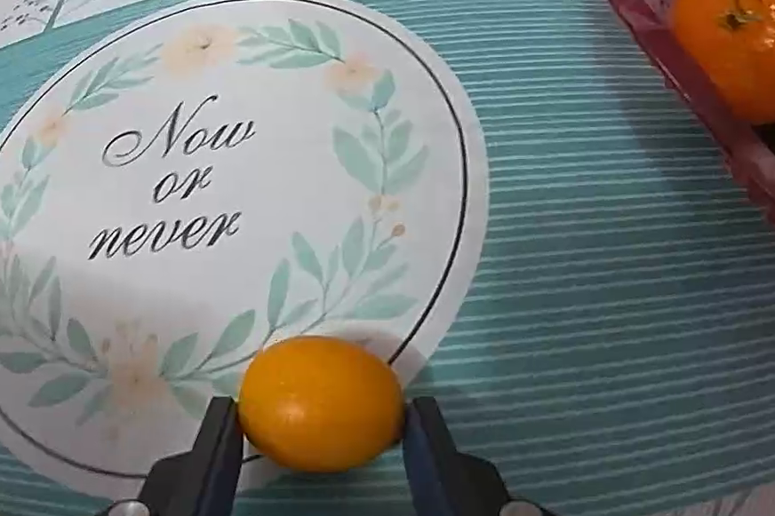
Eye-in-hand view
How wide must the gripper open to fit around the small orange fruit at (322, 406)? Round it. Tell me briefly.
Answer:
The small orange fruit at (322, 406) has a width of 4 centimeters.
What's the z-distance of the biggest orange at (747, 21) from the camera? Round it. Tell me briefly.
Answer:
The depth of the biggest orange at (747, 21) is 8 centimeters.
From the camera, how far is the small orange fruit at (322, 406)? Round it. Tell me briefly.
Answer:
The small orange fruit at (322, 406) lies at roughly 11 centimeters from the camera.
